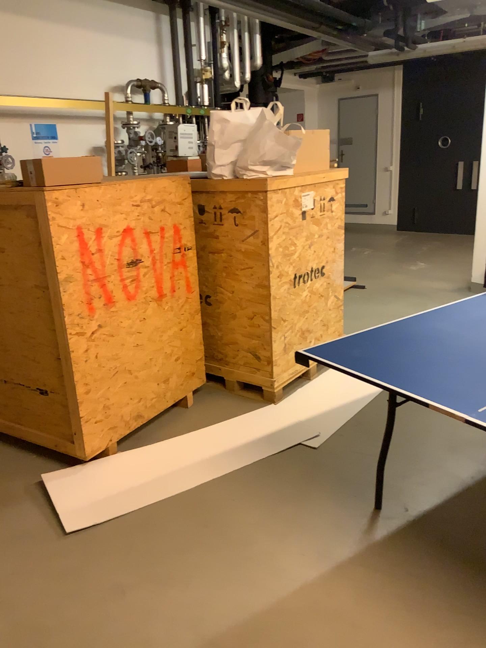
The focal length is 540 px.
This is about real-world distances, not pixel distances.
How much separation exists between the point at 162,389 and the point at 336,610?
5.28 ft

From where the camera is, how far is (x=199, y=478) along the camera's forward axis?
8.61 feet

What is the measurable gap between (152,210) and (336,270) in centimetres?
153

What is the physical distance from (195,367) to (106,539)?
1.33 m

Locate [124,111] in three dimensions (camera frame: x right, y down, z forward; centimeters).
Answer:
(-103, -180, 472)

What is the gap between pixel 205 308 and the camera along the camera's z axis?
11.7 feet

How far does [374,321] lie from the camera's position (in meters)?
4.85

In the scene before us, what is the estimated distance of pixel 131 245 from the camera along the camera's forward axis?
2.77 metres

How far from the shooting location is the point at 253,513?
7.74 ft

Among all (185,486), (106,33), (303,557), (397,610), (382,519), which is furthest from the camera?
(106,33)

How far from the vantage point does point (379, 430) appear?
3027 millimetres

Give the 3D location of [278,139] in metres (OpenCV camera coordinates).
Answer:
(0.20, -0.99, 3.00)

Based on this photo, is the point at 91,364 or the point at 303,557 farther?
the point at 91,364

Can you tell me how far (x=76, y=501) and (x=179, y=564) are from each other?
0.65 meters

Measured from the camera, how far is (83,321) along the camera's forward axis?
8.38 feet

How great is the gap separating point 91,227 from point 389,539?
1.89m

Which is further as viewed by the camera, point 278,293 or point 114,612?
point 278,293

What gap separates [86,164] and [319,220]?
1593 millimetres

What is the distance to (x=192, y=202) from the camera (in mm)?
3312

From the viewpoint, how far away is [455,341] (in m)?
2.13

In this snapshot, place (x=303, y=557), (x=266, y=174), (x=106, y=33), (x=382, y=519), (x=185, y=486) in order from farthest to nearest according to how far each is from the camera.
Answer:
1. (x=106, y=33)
2. (x=266, y=174)
3. (x=185, y=486)
4. (x=382, y=519)
5. (x=303, y=557)

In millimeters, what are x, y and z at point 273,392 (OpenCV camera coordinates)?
(200, 481, 3426)

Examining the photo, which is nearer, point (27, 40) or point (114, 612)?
point (114, 612)
